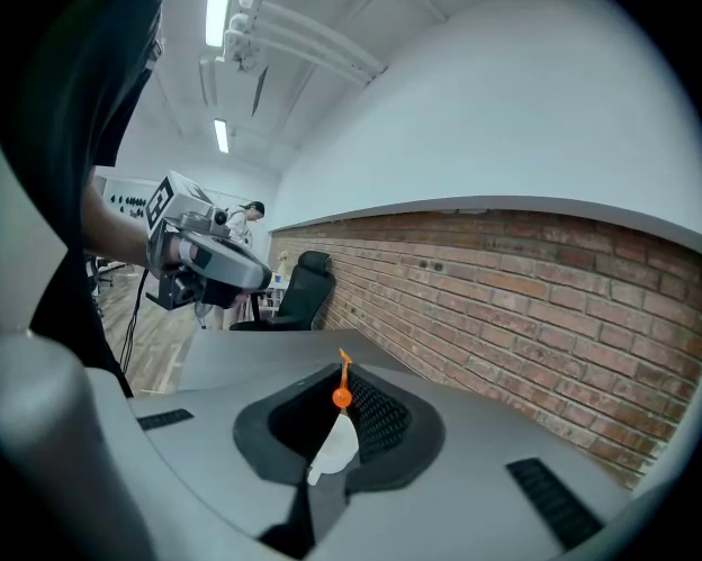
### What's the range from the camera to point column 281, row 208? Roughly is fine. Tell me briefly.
The estimated depth of point column 281, row 208 from the camera is 262 centimeters.

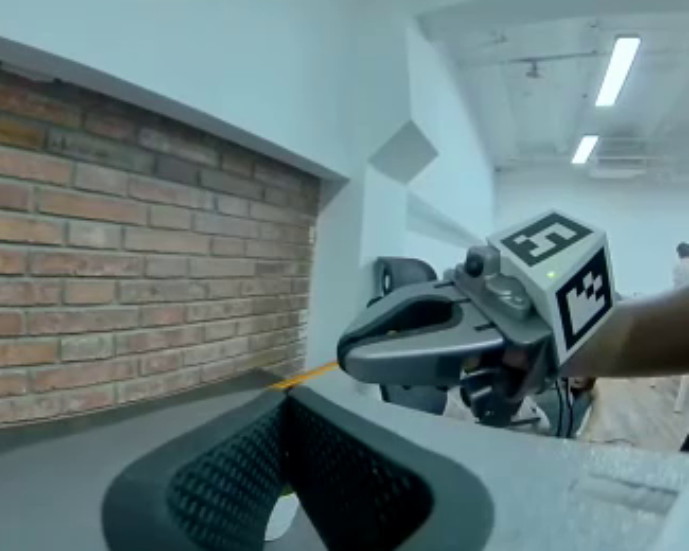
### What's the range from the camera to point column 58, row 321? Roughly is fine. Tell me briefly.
The estimated depth of point column 58, row 321 from the camera is 46 centimeters.

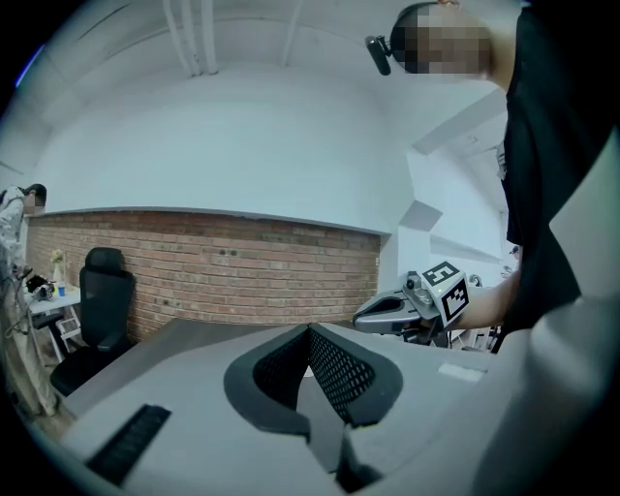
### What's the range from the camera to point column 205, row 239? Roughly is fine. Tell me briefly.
The estimated depth of point column 205, row 239 from the camera is 76 centimeters.

